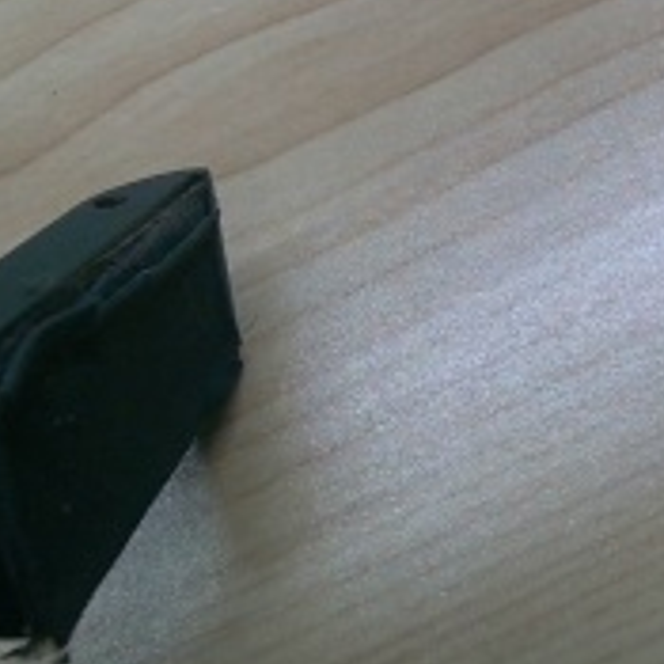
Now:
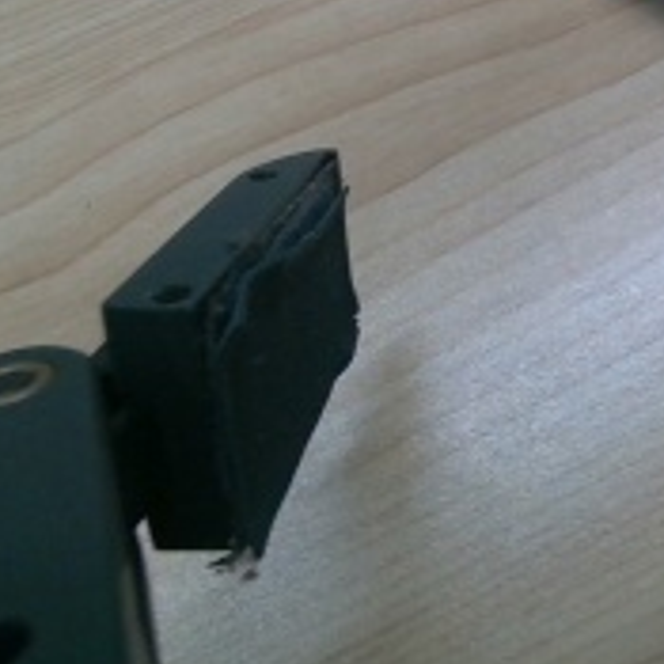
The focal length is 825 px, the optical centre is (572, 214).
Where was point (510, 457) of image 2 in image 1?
[570, 419]
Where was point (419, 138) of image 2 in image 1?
[461, 23]
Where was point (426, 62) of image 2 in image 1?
out of view
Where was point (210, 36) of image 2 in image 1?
out of view
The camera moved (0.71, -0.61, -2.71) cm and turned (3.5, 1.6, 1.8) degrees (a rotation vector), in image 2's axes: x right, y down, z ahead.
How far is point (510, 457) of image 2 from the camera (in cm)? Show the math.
Same point in image 1: (570, 419)
Lens distortion: small
With the camera's turn undone = (570, 419) rotated by (-3.5, -1.6, -1.8) degrees = (554, 474)
Parallax in x = 554 - 510 = 44 px
Pixels from centre = 554 - 572 = -18 px
Depth = (focal length · move right - pixels from centre · move ahead) / parallax = (825 · 0.71 - (-18) · (-2.71)) / 44 = (585.75 - 48.78) / 44 = 536.97 / 44 = 12.2 cm
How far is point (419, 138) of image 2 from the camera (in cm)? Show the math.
Same point in image 1: (461, 23)
Lens distortion: small
With the camera's turn undone = (461, 23) rotated by (-3.5, -1.6, -1.8) degrees = (434, 79)
Parallax in y = 79 - 138 = -59 px
Pixels from centre = 79 - 214 = -135 px
Depth = (focal length · move down - pixels from centre · move ahead) / parallax = (825 · (-0.61) - (-135) · (-2.71)) / (-59) = (-503.25 - 365.85) / (-59) = -869.1 / (-59) = 14.7 cm
